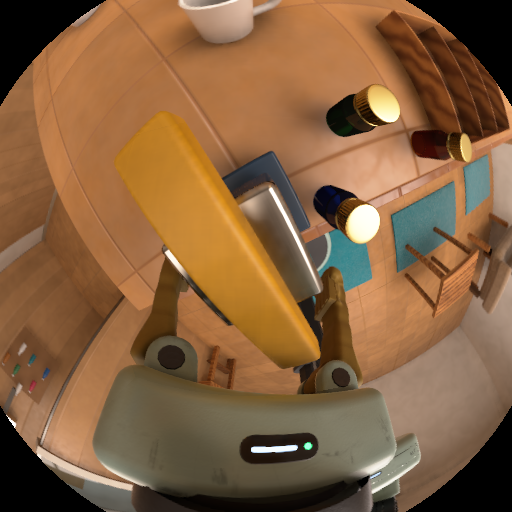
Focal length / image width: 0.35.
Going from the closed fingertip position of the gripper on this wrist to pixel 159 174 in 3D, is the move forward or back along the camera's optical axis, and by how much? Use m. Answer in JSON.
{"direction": "back", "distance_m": 0.110}

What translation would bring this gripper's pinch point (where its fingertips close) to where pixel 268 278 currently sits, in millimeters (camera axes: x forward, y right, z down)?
(-100, 0, -1)

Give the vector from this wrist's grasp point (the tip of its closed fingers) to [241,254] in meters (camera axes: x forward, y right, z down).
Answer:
(-0.103, -0.005, -0.006)

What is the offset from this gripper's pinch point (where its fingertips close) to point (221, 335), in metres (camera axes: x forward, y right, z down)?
(1.618, -0.370, 0.842)

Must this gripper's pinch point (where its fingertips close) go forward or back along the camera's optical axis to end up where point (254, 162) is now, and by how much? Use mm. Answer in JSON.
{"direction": "back", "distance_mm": 47}

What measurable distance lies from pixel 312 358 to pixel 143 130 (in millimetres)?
74

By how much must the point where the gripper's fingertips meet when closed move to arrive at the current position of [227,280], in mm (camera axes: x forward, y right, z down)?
(-100, -8, -1)

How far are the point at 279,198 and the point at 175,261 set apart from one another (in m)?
0.03

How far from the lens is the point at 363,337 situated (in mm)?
1768

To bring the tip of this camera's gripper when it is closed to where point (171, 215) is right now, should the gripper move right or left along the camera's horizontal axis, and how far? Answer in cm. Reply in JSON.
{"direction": "left", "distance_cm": 1.8}

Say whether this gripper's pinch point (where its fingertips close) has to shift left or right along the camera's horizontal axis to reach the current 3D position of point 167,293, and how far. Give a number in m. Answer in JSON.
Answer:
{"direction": "left", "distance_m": 0.043}

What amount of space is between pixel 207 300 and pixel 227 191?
0.03 metres

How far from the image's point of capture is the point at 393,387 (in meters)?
2.22

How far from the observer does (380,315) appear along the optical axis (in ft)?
5.18

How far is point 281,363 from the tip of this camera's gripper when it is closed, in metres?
0.09

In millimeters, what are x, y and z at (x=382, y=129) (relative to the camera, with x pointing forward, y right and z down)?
(122, 135, -135)

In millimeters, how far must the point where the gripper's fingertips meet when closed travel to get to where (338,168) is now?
123

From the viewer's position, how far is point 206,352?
5.875ft

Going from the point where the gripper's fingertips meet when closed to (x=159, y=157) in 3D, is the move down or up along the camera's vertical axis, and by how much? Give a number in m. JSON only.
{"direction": "up", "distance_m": 0.023}

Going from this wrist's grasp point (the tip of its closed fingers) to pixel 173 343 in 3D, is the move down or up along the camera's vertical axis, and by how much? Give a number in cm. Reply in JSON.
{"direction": "down", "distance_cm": 2.4}
